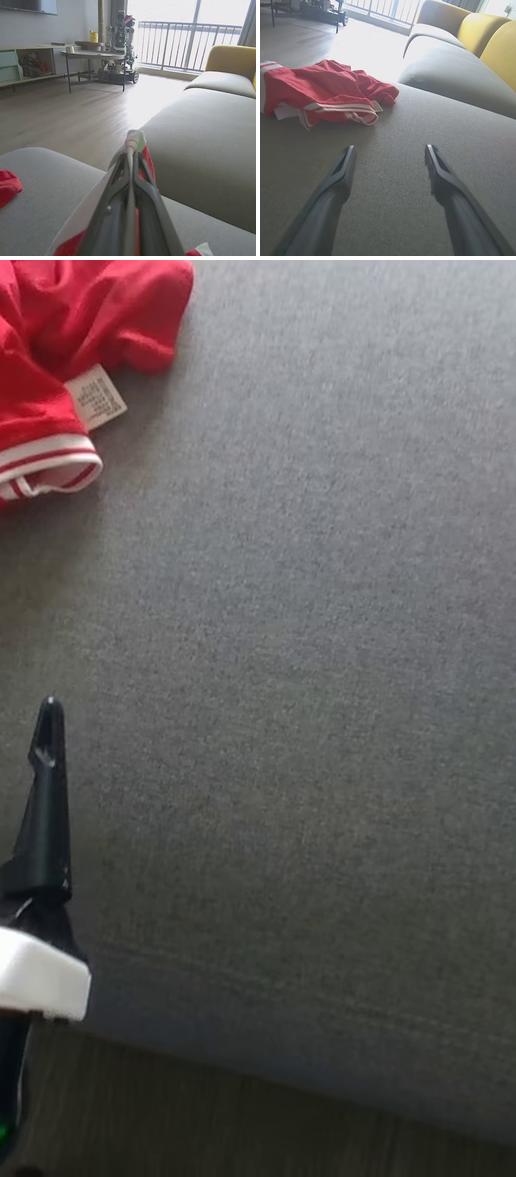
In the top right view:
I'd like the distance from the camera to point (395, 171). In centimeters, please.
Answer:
Somewhere near 21.8 cm.
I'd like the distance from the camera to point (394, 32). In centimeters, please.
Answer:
Somewhere near 337.7 cm.
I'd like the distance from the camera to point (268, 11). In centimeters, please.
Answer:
Somewhere near 223.4 cm.
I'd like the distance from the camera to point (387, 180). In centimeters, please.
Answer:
Somewhere near 20.7 cm.
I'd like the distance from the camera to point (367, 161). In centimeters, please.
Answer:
Somewhere near 22.1 cm.
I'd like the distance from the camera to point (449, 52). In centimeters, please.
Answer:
Somewhere near 106.7 cm.
